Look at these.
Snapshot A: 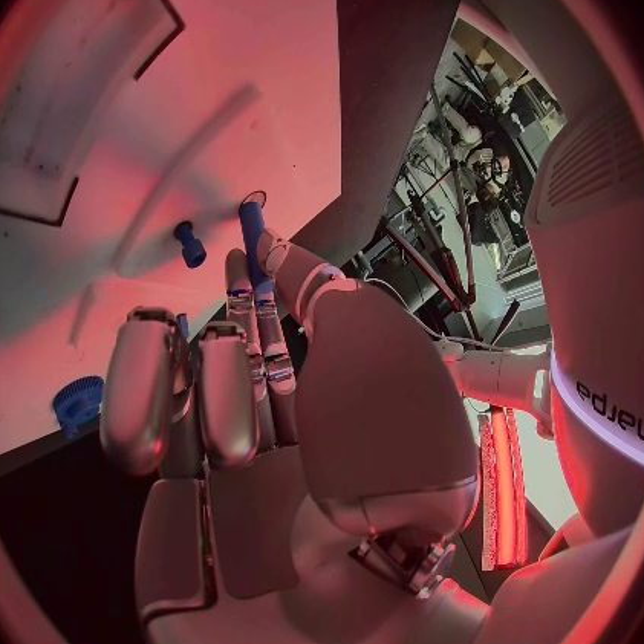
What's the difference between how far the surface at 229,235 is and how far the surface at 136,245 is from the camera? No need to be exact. Approximately 0.06 m
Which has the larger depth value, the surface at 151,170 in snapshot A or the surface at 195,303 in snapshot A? The surface at 195,303 in snapshot A
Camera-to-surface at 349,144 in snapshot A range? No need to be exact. Approximately 0.16 m
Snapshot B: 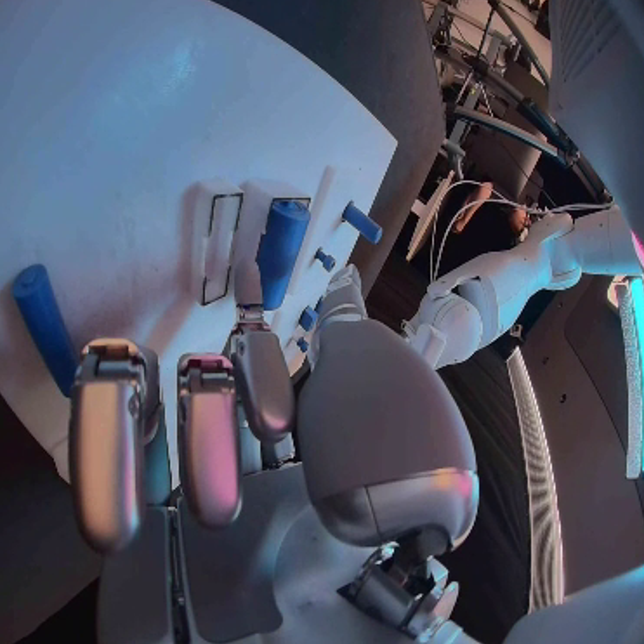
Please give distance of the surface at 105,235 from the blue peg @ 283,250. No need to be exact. Approximately 0.10 m
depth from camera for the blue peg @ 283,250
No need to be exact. Approximately 0.14 m
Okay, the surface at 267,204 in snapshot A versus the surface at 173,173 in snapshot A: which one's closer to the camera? The surface at 173,173 in snapshot A
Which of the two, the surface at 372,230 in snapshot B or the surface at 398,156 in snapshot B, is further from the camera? The surface at 398,156 in snapshot B
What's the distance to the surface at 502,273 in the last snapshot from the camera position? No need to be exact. Approximately 0.33 m
